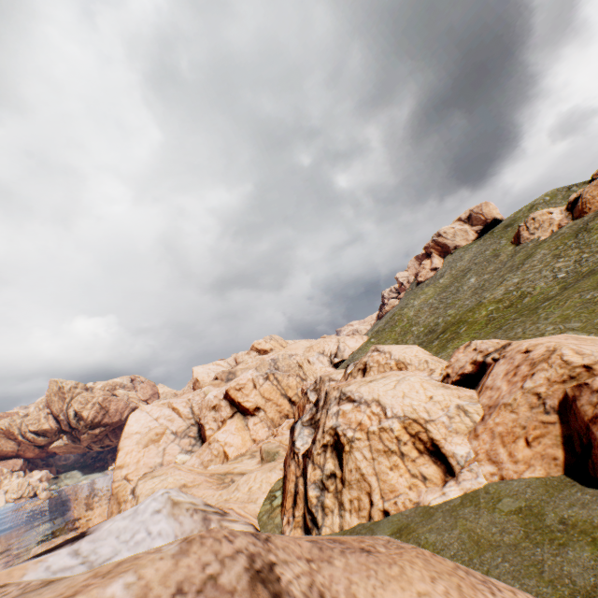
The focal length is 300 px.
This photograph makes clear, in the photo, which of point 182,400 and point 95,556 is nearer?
point 95,556

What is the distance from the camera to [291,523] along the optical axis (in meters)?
16.5

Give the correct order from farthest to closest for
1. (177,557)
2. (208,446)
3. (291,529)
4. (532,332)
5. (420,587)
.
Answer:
(208,446) > (532,332) > (291,529) > (420,587) > (177,557)

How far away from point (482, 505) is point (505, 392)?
16.3 feet

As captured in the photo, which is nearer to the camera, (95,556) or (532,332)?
(95,556)

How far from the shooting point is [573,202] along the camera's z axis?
62.8m

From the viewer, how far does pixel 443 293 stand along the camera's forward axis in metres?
79.1

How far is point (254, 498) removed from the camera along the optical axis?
20.5 metres

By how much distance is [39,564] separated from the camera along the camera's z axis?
572 cm

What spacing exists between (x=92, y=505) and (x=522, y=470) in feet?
319

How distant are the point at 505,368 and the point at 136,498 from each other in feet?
107

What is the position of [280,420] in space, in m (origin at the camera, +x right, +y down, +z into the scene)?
(-4.00, 26.79, 65.69)

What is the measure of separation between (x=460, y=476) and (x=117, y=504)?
6800 cm

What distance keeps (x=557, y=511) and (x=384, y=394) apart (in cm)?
863

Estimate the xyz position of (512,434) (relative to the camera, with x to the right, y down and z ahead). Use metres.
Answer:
(8.17, 5.16, 11.44)

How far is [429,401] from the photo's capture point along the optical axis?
15250 mm

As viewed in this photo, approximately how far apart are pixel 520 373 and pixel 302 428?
13.8 meters

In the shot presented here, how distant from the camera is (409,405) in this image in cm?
1533

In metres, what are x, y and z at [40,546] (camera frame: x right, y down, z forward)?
(-38.05, 36.39, 44.03)

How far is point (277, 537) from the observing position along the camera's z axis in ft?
18.2

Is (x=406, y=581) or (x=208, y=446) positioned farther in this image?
(x=208, y=446)

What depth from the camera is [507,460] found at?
11.1 metres

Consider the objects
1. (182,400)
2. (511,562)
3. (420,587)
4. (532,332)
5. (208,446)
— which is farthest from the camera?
(182,400)
